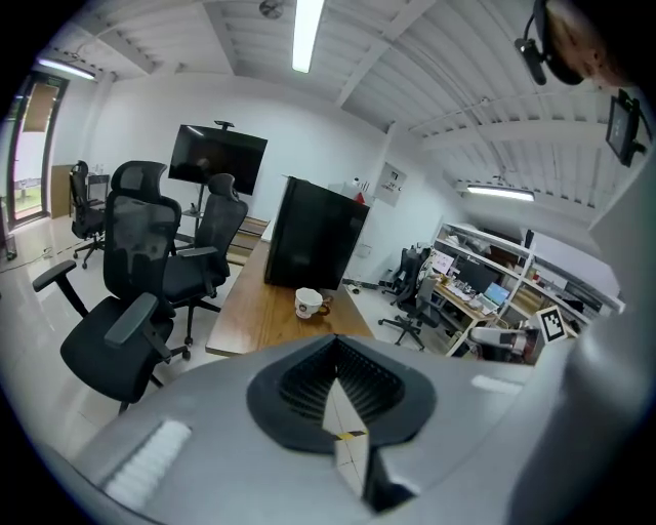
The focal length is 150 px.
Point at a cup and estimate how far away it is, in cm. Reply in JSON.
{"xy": [311, 304], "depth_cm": 53.8}
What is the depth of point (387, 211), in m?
2.409
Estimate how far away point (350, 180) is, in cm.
219.6
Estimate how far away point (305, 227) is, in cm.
63.7
